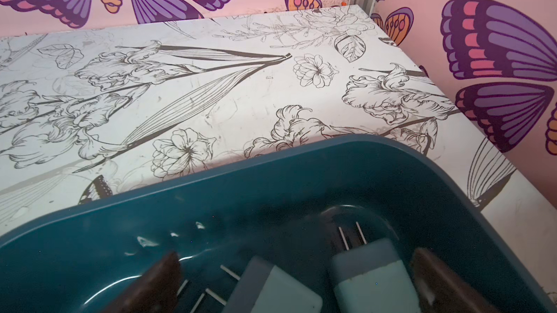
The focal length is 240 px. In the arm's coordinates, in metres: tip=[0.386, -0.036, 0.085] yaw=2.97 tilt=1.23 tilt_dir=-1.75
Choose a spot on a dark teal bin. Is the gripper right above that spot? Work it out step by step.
Dark teal bin: at (265, 206)
Going straight down, the gripper lands at: (295, 294)
Gap right in the image ≈ -0.021 m
Gap up in the image ≈ 0.047 m
Image right, in the arm's axes = (cos(yaw), sin(yaw)) = (cos(2.97), sin(2.97)) = (-0.985, 0.171)
Image up, in the arm's axes = (-sin(yaw), cos(yaw)) = (-0.171, -0.985)
Move = gap right · image right + gap up · image up = -0.021 · (-0.985, 0.171) + 0.047 · (-0.171, -0.985) = (0.013, -0.050) m
Target = tip + move = (0.386, -0.036) + (0.013, -0.050) = (0.399, -0.086) m
Length of the move = √(0.013² + (-0.050)²) = 0.052 m
Lined up (within 0.02 m)? 0.052 ≥ 0.02, so no
